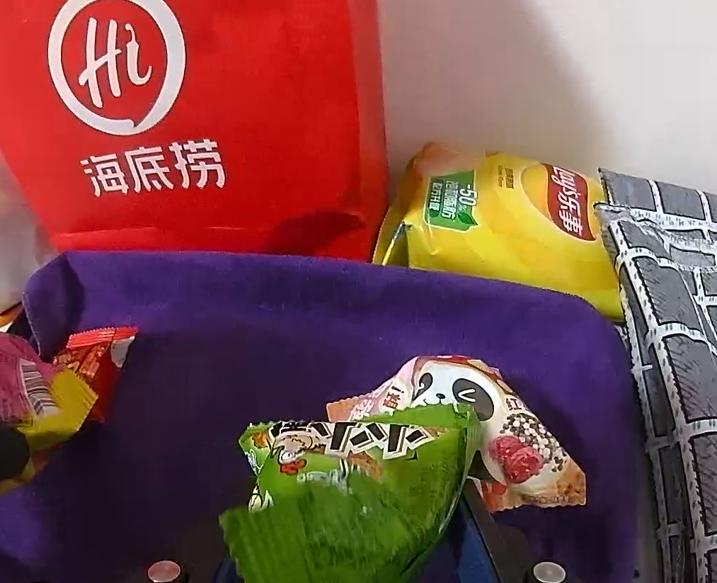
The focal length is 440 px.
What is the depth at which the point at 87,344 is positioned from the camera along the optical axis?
20.8 cm

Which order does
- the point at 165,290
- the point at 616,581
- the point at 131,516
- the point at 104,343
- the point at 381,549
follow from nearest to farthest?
the point at 381,549 < the point at 616,581 < the point at 131,516 < the point at 104,343 < the point at 165,290

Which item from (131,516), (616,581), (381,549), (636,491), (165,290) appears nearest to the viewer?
(381,549)

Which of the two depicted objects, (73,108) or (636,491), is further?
(73,108)

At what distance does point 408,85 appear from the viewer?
0.867 ft

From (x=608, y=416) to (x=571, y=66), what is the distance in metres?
0.218

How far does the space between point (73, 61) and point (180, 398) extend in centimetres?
18.1

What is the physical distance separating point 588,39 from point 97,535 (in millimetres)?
383

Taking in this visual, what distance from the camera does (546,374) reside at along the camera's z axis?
0.181m

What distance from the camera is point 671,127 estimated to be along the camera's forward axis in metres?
0.238

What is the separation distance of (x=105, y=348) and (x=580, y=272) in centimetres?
25.3

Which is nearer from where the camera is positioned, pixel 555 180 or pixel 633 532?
pixel 633 532

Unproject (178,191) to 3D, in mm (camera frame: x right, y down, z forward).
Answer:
(-91, -54, 208)

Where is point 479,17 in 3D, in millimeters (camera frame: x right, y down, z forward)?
(72, -173, 224)

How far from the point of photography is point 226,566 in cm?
7.1

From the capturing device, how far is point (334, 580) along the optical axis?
64 millimetres

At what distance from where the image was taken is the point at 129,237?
23.7 cm

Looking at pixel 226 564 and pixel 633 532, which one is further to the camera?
pixel 633 532

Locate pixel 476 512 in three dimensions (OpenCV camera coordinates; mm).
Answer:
(28, 50, 88)

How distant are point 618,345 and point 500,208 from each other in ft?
0.310

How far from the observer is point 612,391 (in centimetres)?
15.7

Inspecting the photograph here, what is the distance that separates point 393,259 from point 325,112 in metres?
0.085

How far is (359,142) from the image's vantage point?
0.586ft
